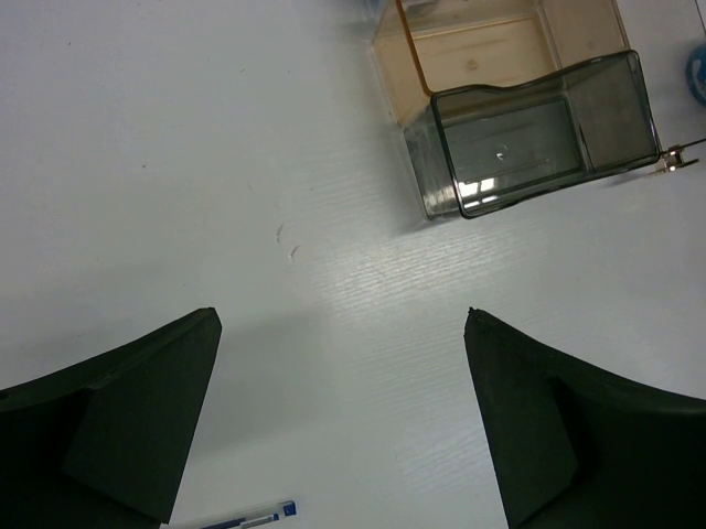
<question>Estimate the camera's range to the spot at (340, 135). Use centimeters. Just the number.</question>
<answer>32.0</answer>
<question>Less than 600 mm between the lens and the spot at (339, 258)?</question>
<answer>yes</answer>
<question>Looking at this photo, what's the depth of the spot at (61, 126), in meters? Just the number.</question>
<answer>0.282</answer>
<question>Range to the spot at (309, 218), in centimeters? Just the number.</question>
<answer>31.2</answer>
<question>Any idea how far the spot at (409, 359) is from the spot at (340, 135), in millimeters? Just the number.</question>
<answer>174</answer>
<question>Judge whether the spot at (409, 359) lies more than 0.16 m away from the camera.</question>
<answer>yes</answer>
